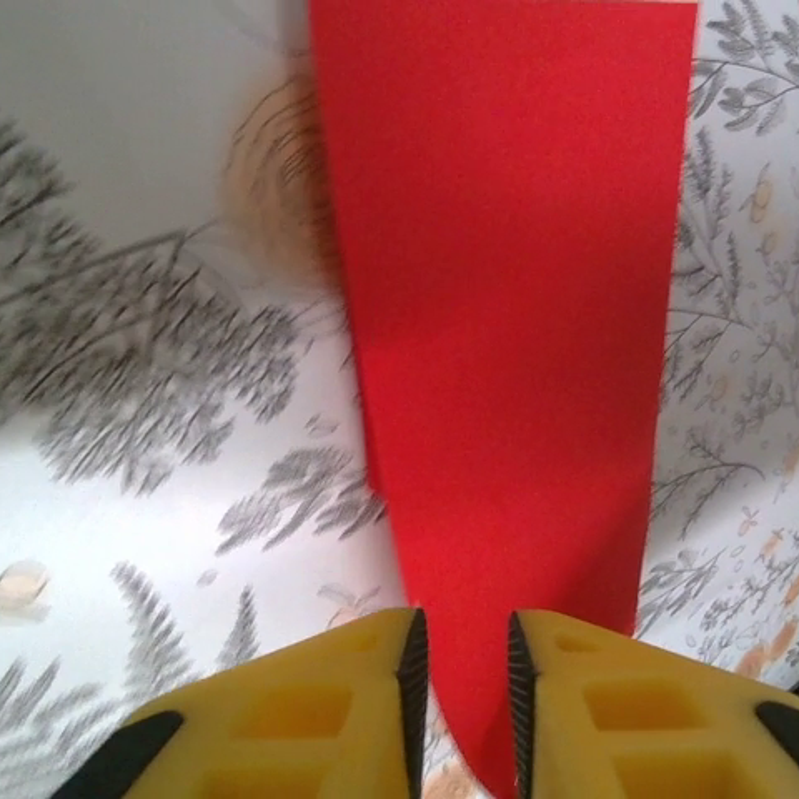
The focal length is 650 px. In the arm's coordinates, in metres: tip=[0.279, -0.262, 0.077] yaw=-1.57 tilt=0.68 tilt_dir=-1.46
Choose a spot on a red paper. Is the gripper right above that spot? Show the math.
Red paper: pixel (505, 137)
Spot straight below the gripper: (285, 479)
Gap right in the image ≈ 0.056 m
Gap up in the image ≈ 0.067 m
Image right, in the arm's axes = (cos(yaw), sin(yaw)) = (cos(-1.57), sin(-1.57)) = (0.001, -1.000)
Image up, in the arm's axes = (-sin(yaw), cos(yaw)) = (1.000, 0.001)
Move = gap right * image right + gap up * image up = 0.056 * (0.001, -1.000) + 0.067 * (1.000, 0.001) = (0.067, -0.056) m
Goal = tip + move = (0.279, -0.262) + (0.067, -0.056) = (0.346, -0.318) m
Distance to move = sqrt(0.067^2 + (-0.056)^2) = 0.087 m
Lined up (within 0.02 m)? 0.087 >= 0.02, so no
